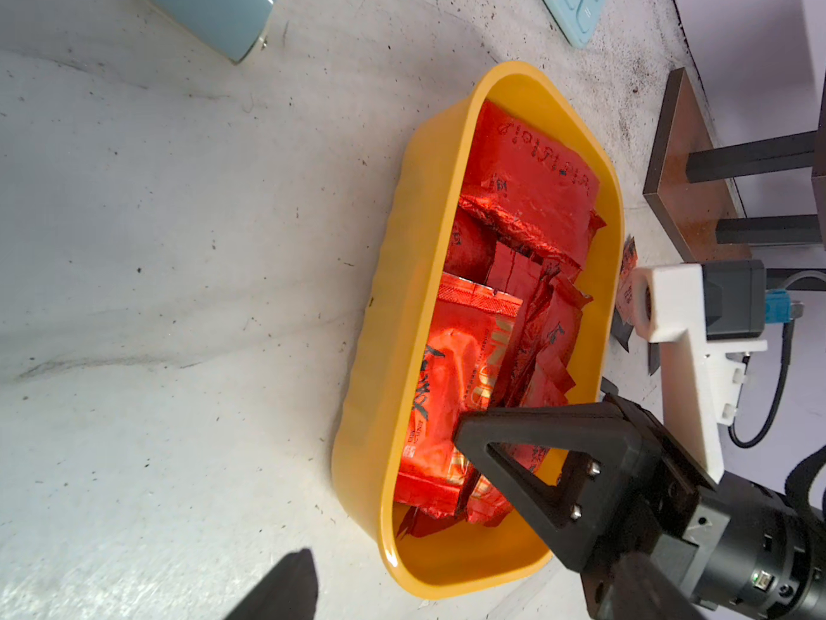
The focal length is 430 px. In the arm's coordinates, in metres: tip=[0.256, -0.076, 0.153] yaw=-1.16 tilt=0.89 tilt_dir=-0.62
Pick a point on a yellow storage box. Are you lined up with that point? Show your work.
Yellow storage box: at (465, 558)
Where the gripper would land if lowered vertically: (243, 445)
Gap right in the picture: about 0.092 m
Gap up in the picture: about -0.069 m
Picture right, in the arm's axes = (cos(yaw), sin(yaw)) = (cos(-1.16), sin(-1.16)) = (0.399, -0.917)
Picture up, in the arm's axes = (-sin(yaw), cos(yaw)) = (0.917, 0.399)
Move = gap right * picture right + gap up * picture up = 0.092 * (0.399, -0.917) + (-0.069) * (0.917, 0.399) = (-0.027, -0.112) m
Goal = tip + move = (0.256, -0.076) + (-0.027, -0.112) = (0.229, -0.188) m
Distance to move = sqrt((-0.027)^2 + (-0.112)^2) = 0.115 m
Lined up (within 0.02 m)? 0.115 >= 0.02, so no
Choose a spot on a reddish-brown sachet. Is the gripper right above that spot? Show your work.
Reddish-brown sachet: at (474, 310)
Where the gripper would land if lowered vertically: (243, 445)
Gap right in the picture: about 0.083 m
Gap up in the picture: about 0.055 m
Picture right, in the arm's axes = (cos(yaw), sin(yaw)) = (cos(-1.16), sin(-1.16)) = (0.399, -0.917)
Picture up, in the arm's axes = (-sin(yaw), cos(yaw)) = (0.917, 0.399)
Move = gap right * picture right + gap up * picture up = 0.083 * (0.399, -0.917) + 0.055 * (0.917, 0.399) = (0.084, -0.054) m
Goal = tip + move = (0.256, -0.076) + (0.084, -0.054) = (0.340, -0.130) m
Distance to move = sqrt(0.084^2 + (-0.054)^2) = 0.100 m
Lined up (within 0.02 m)? 0.100 >= 0.02, so no
